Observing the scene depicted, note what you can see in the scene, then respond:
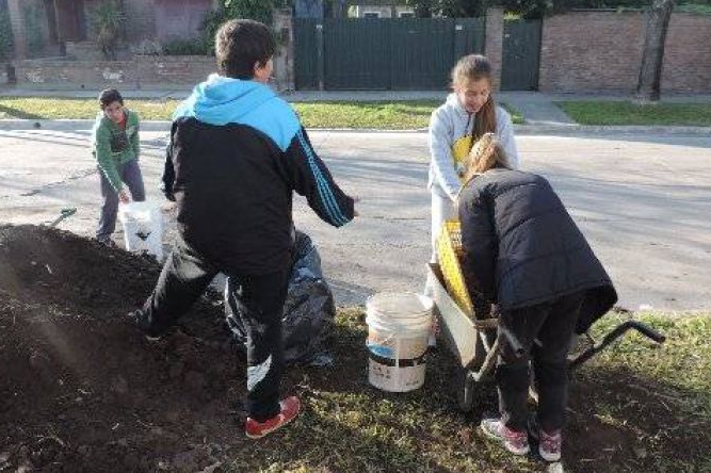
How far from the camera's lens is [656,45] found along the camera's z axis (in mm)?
16113

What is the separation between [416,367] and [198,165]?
161 centimetres

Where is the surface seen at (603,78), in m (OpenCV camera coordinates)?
(7.23, -4.60, 20.14)

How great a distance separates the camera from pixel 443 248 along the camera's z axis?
11.5 feet

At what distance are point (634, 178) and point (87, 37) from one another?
80.9ft

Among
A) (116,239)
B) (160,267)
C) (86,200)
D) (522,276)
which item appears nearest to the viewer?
(522,276)

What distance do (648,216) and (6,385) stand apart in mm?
6394

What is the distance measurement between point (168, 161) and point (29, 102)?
16.5 m

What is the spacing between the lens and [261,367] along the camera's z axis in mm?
3315

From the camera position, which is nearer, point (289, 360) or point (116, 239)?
point (289, 360)

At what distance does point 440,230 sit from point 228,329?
1407 millimetres

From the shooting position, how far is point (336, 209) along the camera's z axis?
326 centimetres

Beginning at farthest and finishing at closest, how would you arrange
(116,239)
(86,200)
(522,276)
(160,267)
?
(86,200)
(116,239)
(160,267)
(522,276)

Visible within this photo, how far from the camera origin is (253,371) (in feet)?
11.0

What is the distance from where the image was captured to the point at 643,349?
4315mm

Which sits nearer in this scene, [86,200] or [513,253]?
[513,253]

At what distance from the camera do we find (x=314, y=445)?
11.1 feet

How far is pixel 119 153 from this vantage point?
20.8 ft

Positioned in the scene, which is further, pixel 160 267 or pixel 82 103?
pixel 82 103

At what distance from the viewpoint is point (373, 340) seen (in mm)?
3766

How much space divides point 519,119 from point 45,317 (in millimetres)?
12626

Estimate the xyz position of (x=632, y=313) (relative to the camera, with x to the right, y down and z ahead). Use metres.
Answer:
(1.97, 0.55, 4.94)

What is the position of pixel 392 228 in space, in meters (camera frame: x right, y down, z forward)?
(0.39, -0.08, 7.21)
